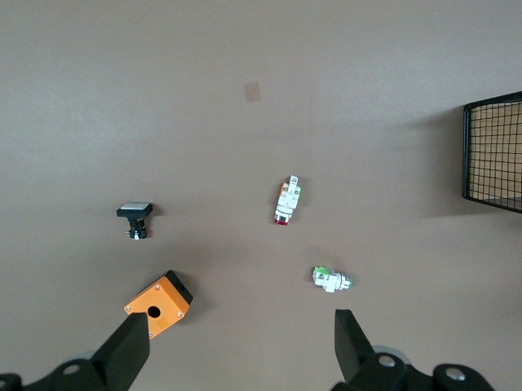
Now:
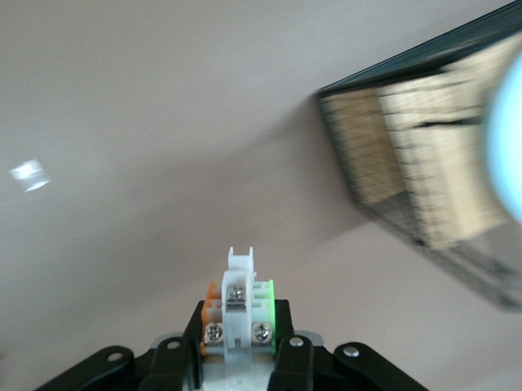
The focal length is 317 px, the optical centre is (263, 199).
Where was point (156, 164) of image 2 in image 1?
[334, 114]
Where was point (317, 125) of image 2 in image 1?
[455, 128]
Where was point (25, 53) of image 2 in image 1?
[289, 13]
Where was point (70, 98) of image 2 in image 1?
[301, 50]
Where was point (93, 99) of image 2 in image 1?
[315, 56]
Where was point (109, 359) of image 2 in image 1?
on the gripper
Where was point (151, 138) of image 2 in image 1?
[340, 95]
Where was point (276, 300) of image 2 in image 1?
on the gripper
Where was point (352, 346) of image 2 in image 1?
on the gripper
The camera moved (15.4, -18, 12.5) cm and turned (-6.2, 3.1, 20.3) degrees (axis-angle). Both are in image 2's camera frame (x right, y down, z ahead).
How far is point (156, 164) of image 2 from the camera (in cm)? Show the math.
Same point in image 1: (334, 114)
Lens distortion: small
Without the rotation = (334, 114) rotated by (6.2, -3.1, -20.3) degrees = (278, 60)
Shift in x = 278 − 156 = 122 px
Pixels from centre = 278 − 263 = 15 px
Depth = (focal length × move right − pixels from centre × move ahead) ÷ shift = (317 × 15.4 − 15 × 12.5) ÷ 122 = (4881.8 − 187.5) ÷ 122 = 4694.3 ÷ 122 = 38.5 cm
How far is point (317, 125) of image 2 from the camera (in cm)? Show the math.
Same point in image 1: (455, 128)
Lens distortion: small
Without the rotation = (455, 128) rotated by (6.2, -3.1, -20.3) degrees = (397, 33)
Shift in y = 33 − 125 = -92 px
Pixels from centre = 33 − 199 = -166 px
Depth = (focal length × move down − pixels from centre × move ahead) ÷ shift = (317 × (-18) − (-166) × 12.5) ÷ (-92) = (-5706 − (-2075)) ÷ (-92) = -3631 ÷ (-92) = 39.5 cm
